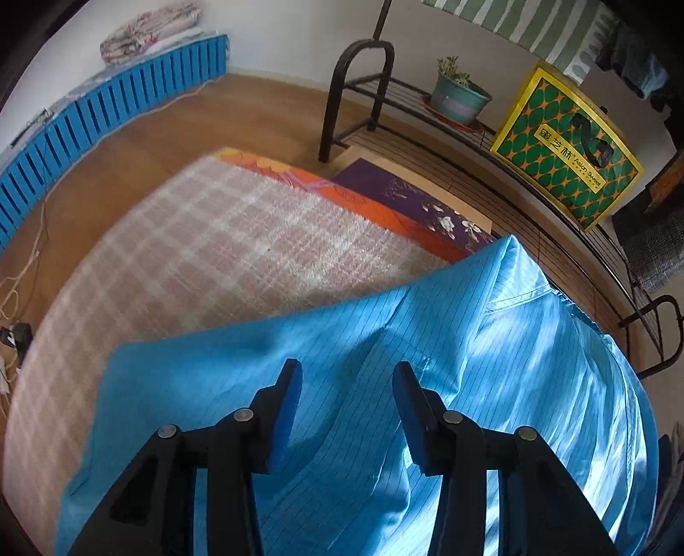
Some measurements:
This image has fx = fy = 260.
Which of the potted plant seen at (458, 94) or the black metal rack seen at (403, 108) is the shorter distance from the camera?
The potted plant

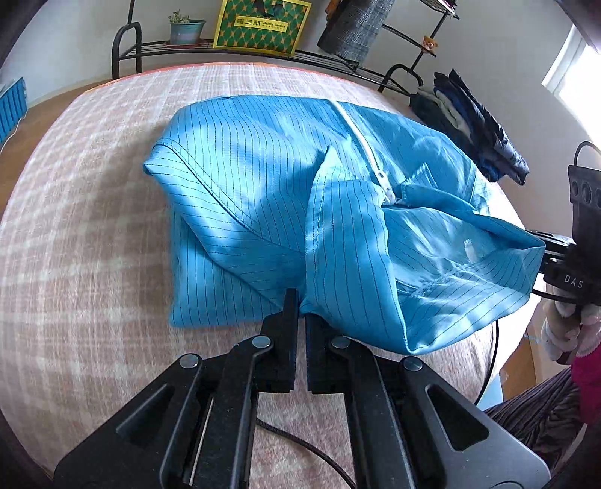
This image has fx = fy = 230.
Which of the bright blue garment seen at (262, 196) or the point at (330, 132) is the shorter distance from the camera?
The bright blue garment seen at (262, 196)

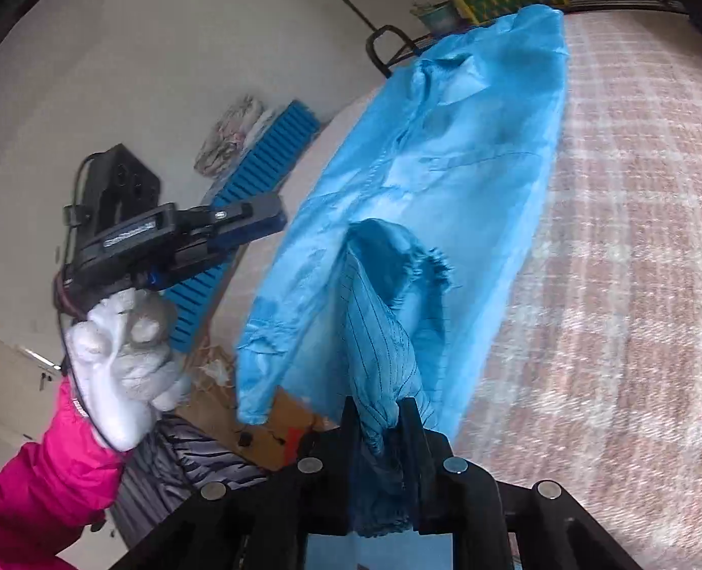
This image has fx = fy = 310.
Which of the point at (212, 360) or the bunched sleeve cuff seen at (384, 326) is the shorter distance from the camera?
The bunched sleeve cuff seen at (384, 326)

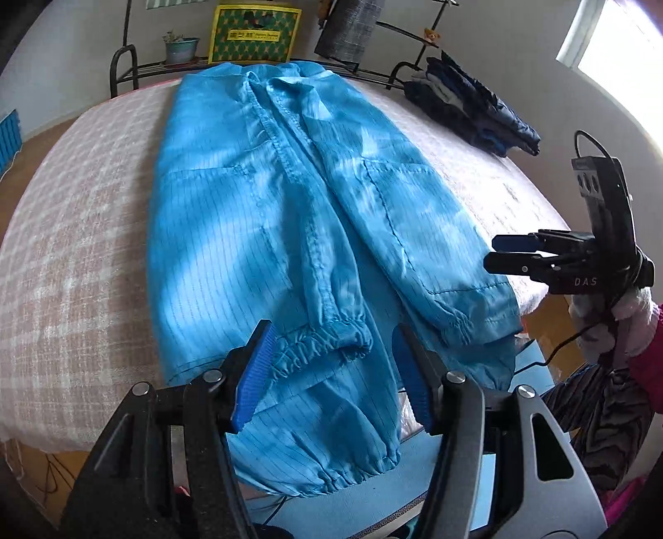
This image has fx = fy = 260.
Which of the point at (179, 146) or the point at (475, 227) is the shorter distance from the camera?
The point at (179, 146)

